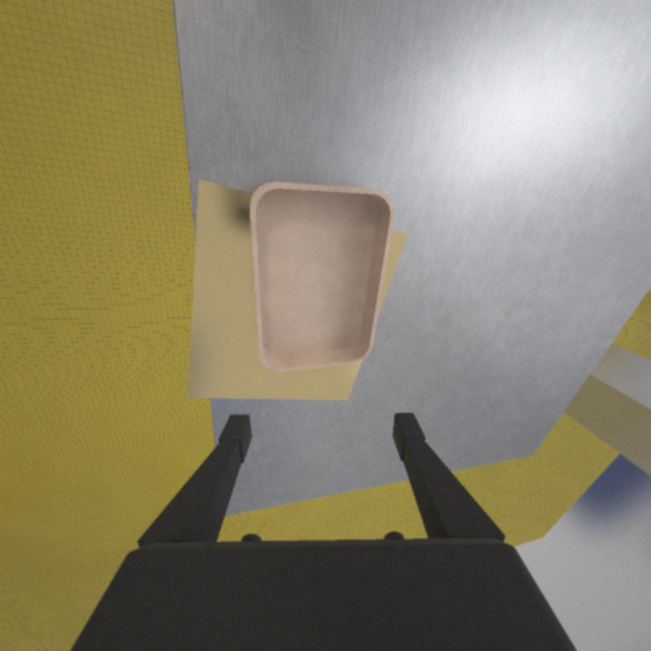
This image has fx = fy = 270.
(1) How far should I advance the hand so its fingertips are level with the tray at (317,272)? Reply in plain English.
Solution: 299 millimetres forward.
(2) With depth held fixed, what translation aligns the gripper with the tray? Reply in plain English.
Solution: Adjust 6 millimetres left and 22 millimetres up.
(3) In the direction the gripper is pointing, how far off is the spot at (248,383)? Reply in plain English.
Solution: Close to 301 millimetres.
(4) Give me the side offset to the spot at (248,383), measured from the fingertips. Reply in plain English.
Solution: 126 millimetres left or so.
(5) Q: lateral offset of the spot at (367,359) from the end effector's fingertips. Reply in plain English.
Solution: Should be 86 millimetres right.
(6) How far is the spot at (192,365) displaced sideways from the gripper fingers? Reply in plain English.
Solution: Roughly 201 millimetres left.
